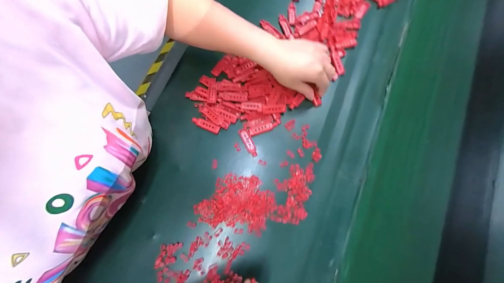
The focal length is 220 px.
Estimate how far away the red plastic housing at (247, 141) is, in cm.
39.2
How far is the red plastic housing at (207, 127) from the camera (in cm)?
39.7
